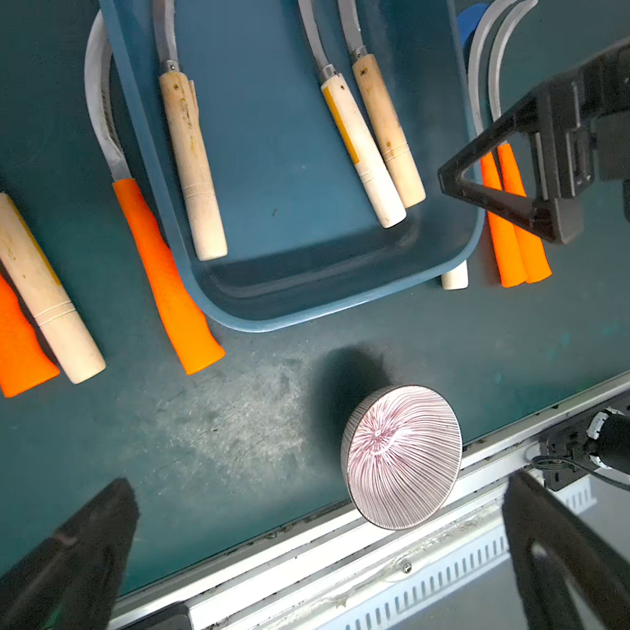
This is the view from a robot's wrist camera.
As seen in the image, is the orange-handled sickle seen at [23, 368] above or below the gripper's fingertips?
above
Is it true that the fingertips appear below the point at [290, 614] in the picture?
no
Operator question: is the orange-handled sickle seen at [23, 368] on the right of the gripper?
no
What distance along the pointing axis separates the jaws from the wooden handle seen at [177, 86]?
9.1in
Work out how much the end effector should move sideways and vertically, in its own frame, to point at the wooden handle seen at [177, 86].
left: 3.7in / up: 4.2in
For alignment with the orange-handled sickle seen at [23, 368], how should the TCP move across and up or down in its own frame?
left: 7.3in / down: 1.9in
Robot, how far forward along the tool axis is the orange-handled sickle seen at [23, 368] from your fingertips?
5.0in
